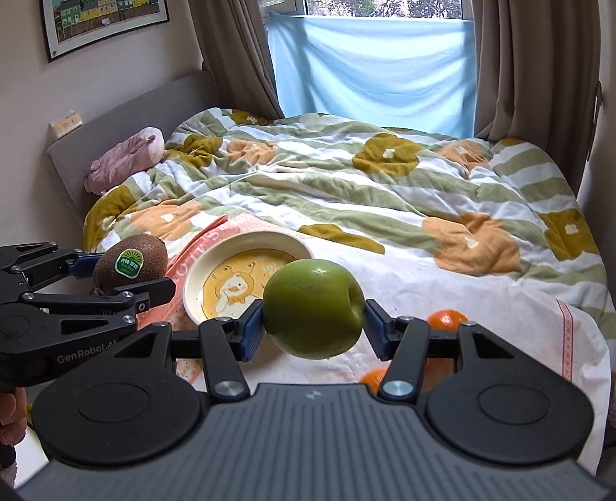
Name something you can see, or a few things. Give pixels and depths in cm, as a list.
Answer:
- bowl [246,246]: 46.9 cm
- flowered quilt [346,185]: 90.6 cm
- kiwi [130,262]: 15.7 cm
- white cloth [500,308]: 32.6 cm
- pink plush [127,158]: 99.6 cm
- green apple [314,308]: 11.6 cm

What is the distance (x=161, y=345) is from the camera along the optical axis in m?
0.073

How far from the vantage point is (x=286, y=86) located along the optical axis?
157.4cm

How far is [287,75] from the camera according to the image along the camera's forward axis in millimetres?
1523

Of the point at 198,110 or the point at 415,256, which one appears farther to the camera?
the point at 198,110

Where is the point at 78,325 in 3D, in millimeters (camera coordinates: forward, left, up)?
(95, 107, -41)

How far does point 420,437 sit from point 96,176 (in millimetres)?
1309

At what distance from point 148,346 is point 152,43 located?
174.2 centimetres

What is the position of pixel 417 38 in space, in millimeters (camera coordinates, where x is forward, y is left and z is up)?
(1095, -522, 978)

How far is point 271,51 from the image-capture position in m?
1.429

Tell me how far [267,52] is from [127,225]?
3.950ft

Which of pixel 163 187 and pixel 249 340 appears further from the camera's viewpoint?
pixel 163 187

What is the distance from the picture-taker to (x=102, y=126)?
3.216ft

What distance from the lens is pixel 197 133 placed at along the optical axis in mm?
1305

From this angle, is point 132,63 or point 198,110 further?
point 198,110

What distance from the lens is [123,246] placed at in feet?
0.531

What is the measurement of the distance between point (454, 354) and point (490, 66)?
125.4cm

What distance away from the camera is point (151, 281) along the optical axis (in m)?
0.161
